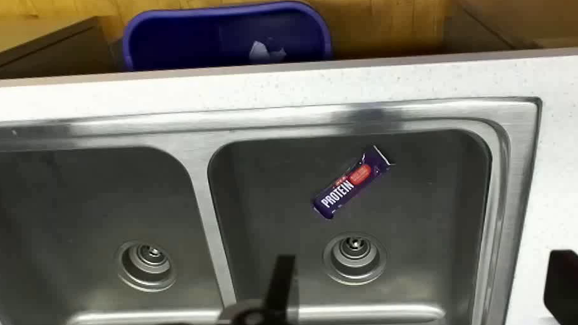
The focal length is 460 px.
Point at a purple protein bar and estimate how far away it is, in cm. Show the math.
Location: (351, 184)
Opposite edges: (319, 213), (383, 154)
Span in the image = sqrt((383 - 319)**2 + (213 - 154)**2) = 87 px
Real span ~ 14.2 cm
Distance from the camera = focal length * real span / span in the image = 460 * 14.2 / 87 = 75.1 cm
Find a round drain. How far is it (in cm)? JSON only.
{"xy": [355, 257], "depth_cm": 82.6}
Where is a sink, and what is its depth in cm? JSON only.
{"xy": [511, 184], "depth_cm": 57.5}
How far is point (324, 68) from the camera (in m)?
0.514
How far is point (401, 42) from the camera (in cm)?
123.8
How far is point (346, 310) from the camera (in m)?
0.870
